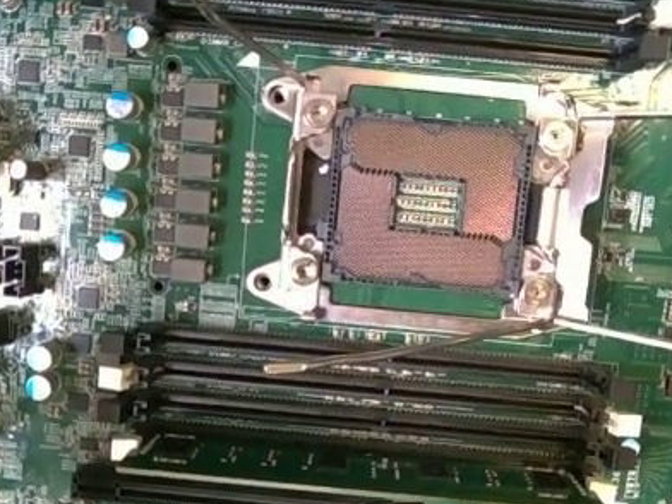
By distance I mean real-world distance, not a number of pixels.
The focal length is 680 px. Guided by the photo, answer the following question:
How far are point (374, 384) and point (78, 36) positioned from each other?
0.452ft

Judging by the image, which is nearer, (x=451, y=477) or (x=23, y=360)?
(x=451, y=477)

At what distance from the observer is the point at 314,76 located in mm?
199

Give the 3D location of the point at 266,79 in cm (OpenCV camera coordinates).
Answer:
(-2.1, -5.1, 20.3)

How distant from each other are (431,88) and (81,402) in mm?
146

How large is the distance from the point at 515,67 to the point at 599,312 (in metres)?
0.078

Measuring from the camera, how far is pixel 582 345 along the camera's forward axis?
20.5 cm

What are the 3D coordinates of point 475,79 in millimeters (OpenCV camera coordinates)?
(42, -51, 201)

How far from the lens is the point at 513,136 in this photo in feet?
0.654

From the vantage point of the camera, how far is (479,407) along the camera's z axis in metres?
0.206

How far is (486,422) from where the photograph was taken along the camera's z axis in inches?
8.10

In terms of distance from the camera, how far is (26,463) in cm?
21.5

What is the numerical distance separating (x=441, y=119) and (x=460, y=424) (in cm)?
9.3

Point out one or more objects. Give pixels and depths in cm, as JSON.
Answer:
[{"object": "ram", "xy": [364, 456], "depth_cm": 20.1}, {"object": "open CPU socket", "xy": [426, 194], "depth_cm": 20.4}]

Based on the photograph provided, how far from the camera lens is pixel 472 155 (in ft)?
0.659

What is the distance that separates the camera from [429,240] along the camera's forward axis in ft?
0.666
